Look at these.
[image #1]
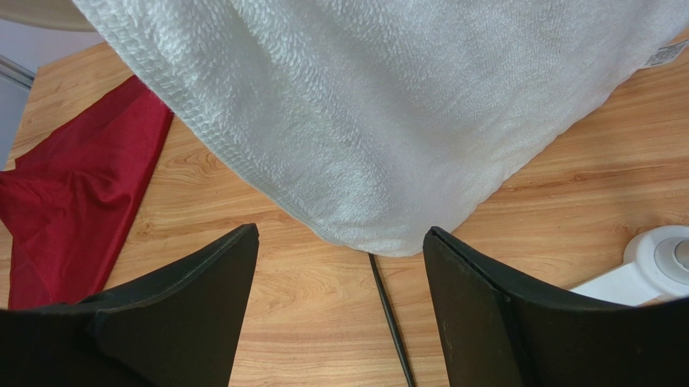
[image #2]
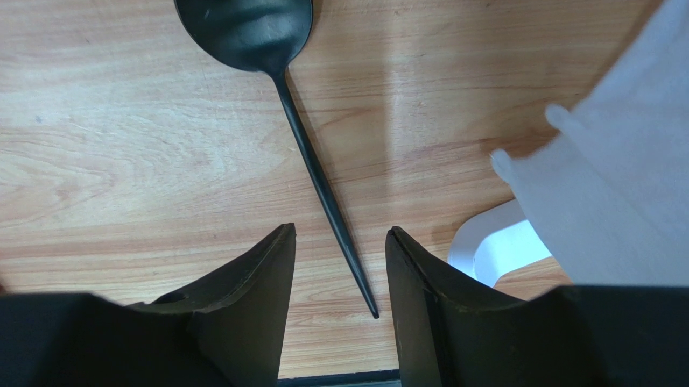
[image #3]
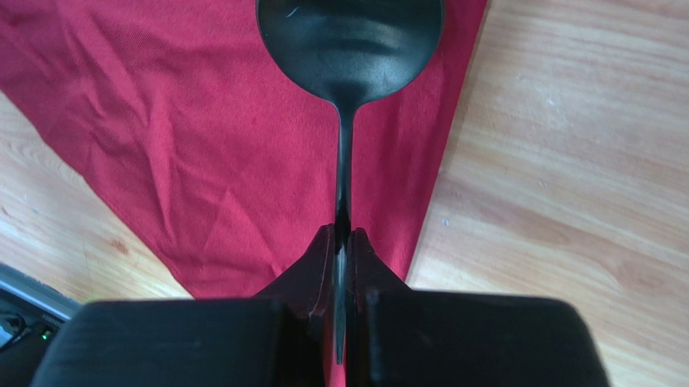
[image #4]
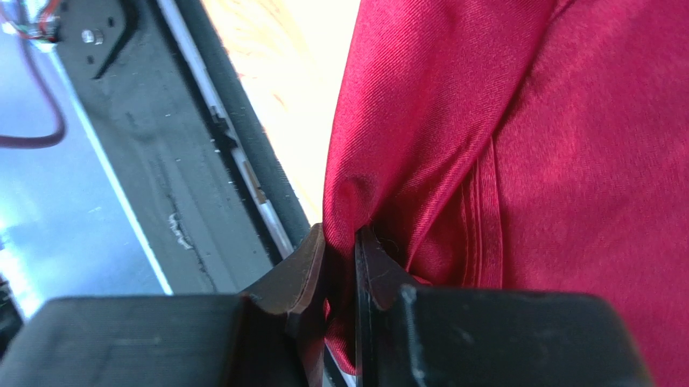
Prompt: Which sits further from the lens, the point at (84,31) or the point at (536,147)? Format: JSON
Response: {"result": "point at (84,31)"}

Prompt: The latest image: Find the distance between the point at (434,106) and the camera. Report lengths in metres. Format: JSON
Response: {"result_m": 0.128}

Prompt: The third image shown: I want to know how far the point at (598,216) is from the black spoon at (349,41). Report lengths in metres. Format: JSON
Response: {"result_m": 0.124}

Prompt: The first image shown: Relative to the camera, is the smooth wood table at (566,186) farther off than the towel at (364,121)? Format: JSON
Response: {"result": true}

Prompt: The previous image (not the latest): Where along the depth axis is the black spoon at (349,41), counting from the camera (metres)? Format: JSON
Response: {"result_m": 0.103}

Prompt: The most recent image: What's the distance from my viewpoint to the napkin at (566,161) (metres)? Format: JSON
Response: {"result_m": 0.116}

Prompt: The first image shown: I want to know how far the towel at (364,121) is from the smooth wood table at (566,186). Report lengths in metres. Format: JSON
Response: {"result_m": 0.283}

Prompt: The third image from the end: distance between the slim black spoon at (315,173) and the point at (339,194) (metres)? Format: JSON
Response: {"result_m": 0.018}

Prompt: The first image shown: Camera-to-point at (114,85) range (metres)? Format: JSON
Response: {"result_m": 0.641}

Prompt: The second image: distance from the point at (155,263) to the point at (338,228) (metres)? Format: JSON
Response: {"result_m": 0.108}

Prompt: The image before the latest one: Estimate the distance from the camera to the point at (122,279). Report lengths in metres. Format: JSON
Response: {"result_m": 0.295}

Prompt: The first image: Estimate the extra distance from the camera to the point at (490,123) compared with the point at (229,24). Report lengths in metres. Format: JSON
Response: {"result_m": 0.138}

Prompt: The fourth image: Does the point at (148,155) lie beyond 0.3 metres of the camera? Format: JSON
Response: {"result": false}

